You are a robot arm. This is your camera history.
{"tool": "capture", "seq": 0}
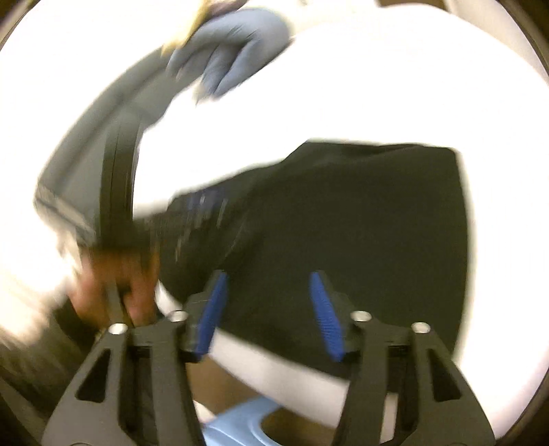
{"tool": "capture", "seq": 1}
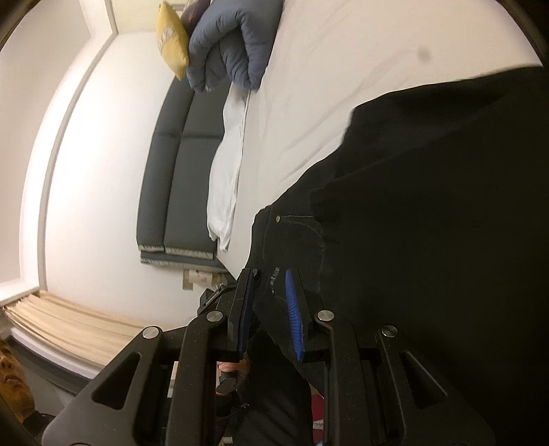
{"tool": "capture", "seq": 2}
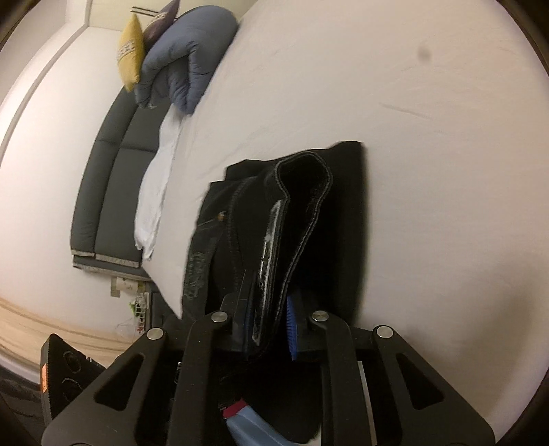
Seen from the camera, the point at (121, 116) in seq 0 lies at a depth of 1.31 metres.
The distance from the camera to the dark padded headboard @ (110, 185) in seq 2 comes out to 1.44 metres.
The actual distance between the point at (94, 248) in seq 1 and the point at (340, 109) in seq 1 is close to 2.27 metres.
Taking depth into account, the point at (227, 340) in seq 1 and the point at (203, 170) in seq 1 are 1.76 metres apart.
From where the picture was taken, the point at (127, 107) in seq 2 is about 1.50 metres away.
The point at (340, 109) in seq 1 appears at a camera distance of 0.22 metres.
